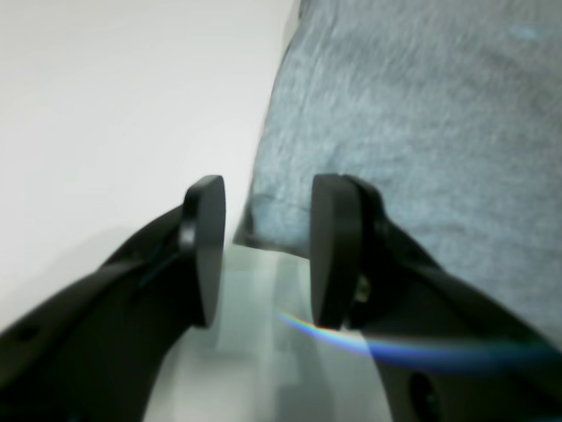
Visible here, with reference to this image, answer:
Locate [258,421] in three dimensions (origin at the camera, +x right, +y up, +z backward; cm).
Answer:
(-1.1, -10.7, -17.8)

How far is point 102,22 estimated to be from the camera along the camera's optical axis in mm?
165

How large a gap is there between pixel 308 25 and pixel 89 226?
162 mm

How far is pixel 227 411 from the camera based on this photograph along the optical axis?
0.564 feet

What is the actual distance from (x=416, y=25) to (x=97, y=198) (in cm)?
22.5

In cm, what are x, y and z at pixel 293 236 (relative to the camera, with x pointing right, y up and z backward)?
(0.7, -1.4, -19.3)

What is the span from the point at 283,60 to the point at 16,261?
0.162m

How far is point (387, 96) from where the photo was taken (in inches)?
8.85

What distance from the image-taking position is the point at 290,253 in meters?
0.192

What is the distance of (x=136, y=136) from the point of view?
0.546ft

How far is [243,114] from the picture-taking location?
189 mm

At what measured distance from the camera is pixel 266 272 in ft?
0.612

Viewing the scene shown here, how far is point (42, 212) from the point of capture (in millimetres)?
148

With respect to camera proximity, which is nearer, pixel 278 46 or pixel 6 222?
pixel 6 222

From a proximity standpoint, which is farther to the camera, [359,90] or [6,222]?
[359,90]

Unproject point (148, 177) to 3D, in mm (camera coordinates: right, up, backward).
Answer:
(-62, 16, -167)

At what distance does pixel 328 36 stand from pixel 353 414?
0.221m

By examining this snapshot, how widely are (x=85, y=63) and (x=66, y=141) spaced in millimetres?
37

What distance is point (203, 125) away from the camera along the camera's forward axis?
180 millimetres

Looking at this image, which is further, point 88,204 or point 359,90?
point 359,90

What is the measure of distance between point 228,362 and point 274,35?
177 mm
